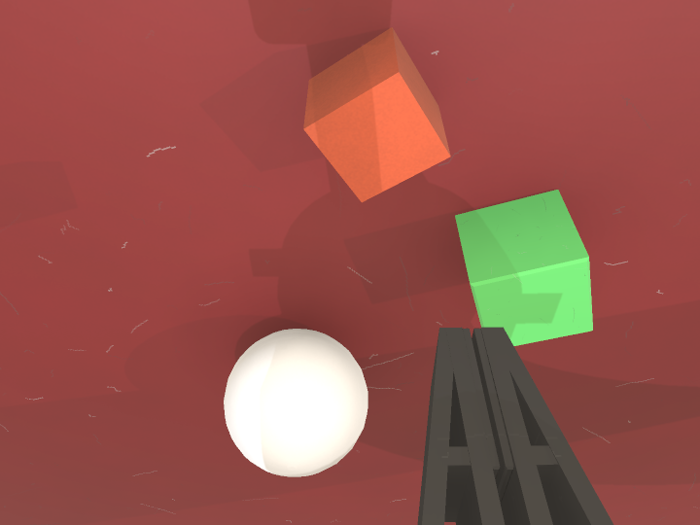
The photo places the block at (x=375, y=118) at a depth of 140 millimeters.
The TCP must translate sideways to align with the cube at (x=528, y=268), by 33 millimeters to the right.
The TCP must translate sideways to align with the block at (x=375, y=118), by 13 millimeters to the left.
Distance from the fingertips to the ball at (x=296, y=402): 110 millimeters.
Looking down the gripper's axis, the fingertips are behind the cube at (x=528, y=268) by 61 millimeters.
